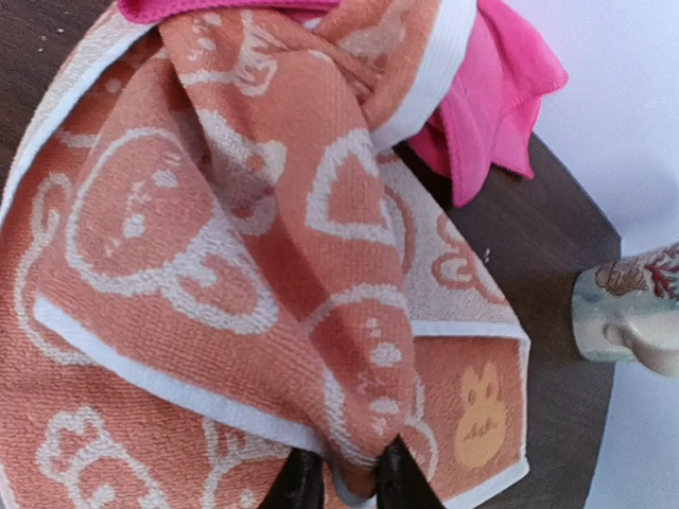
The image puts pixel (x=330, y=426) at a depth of 3.0 inches.
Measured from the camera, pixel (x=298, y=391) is 3.0 inches away.
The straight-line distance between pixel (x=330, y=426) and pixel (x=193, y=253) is 2.0 inches.
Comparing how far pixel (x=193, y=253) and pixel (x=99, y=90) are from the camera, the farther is pixel (x=99, y=90).
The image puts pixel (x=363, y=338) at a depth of 3.4 inches.
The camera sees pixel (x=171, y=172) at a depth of 3.4 inches.
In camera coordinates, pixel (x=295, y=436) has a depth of 3.0 inches.
